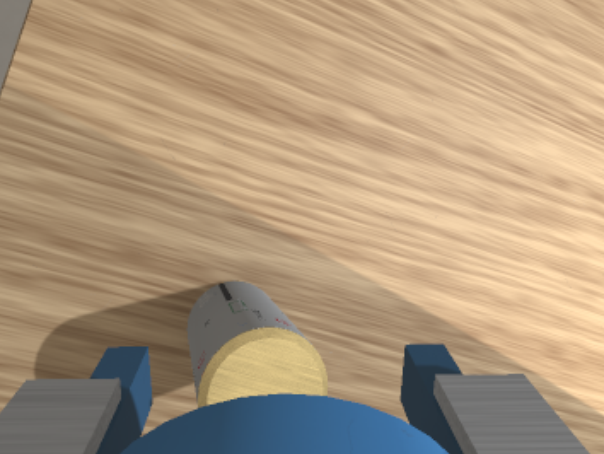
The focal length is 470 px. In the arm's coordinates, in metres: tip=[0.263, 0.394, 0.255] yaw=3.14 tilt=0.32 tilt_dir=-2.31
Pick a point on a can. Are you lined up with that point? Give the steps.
Can: pixel (248, 347)
Where the gripper would land: (209, 255)
Gap right in the image: about 0.008 m
Gap up in the image: about -0.026 m
Image right, in the arm's axes = (cos(yaw), sin(yaw)) = (cos(3.14), sin(3.14)) = (-1.000, 0.002)
Image up, in the arm's axes = (-sin(yaw), cos(yaw)) = (-0.002, -1.000)
Move = gap right * image right + gap up * image up = 0.008 * (-1.000, 0.002) + (-0.026) * (-0.002, -1.000) = (-0.008, 0.026) m
New position = tip + move = (0.263, 0.394) + (-0.008, 0.026) = (0.255, 0.420) m
Distance to move = sqrt((-0.008)^2 + 0.026^2) = 0.027 m
Lined up (within 0.02 m)? 0.027 >= 0.02, so no
